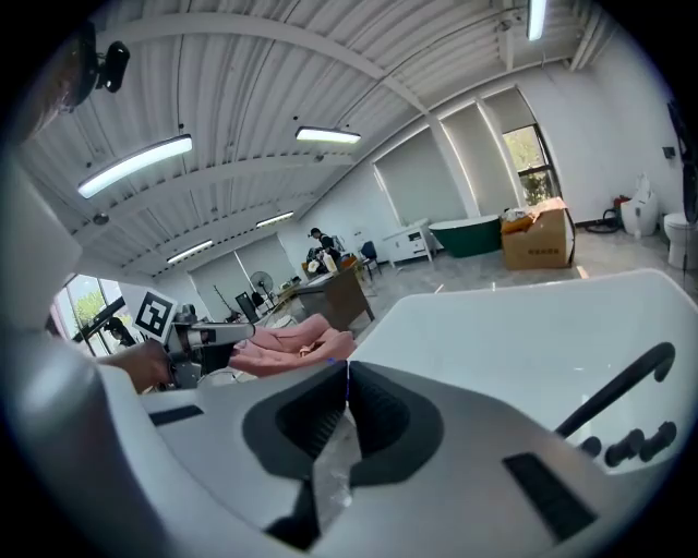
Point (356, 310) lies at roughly 1927 mm from the camera.
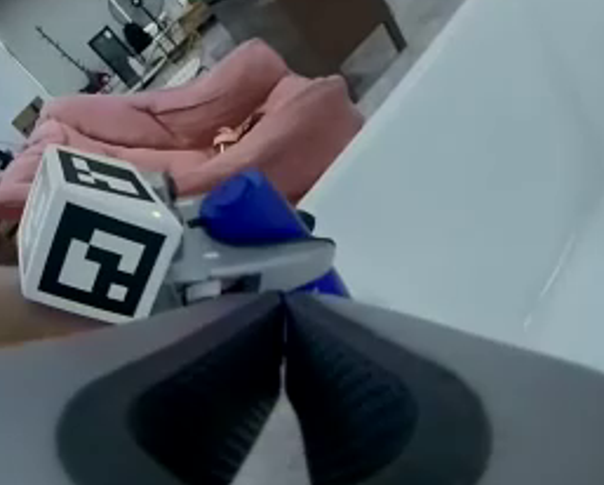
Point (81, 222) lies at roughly 161 mm from the camera.
